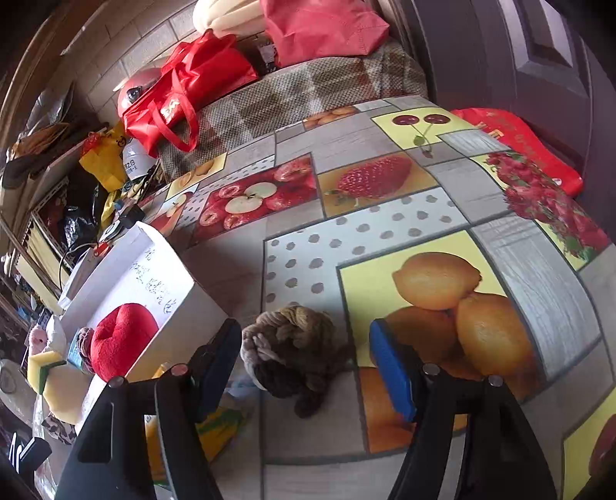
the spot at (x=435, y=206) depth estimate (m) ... 0.158
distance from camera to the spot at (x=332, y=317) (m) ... 0.137
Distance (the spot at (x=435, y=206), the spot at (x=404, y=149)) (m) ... 0.107
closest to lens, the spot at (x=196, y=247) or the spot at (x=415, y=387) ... spot at (x=415, y=387)
